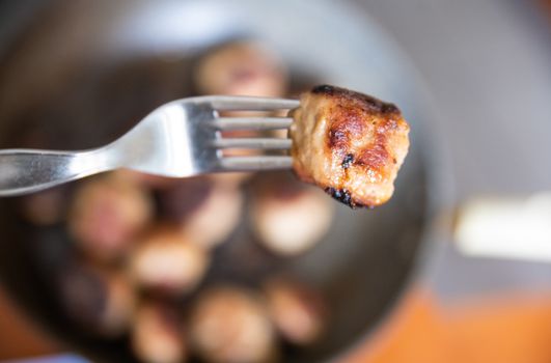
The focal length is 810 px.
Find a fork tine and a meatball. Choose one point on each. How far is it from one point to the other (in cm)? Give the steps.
Fork tine: pixel (250, 103), depth ≈ 26.0 cm
Meatball: pixel (349, 144), depth ≈ 25.5 cm
Gap in the image plane ≈ 3.4 cm
Depth gap = 26.0 - 25.5 = 0.5 cm
Straight-line distance = √(gap in the image plane² + depth gap²) = √(3.4² + 0.5²) = 3.4 cm
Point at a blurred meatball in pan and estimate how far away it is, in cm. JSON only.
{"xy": [108, 216], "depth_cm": 38.3}
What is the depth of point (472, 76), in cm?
48.3
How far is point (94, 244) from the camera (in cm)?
38.4
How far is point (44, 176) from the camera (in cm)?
25.7
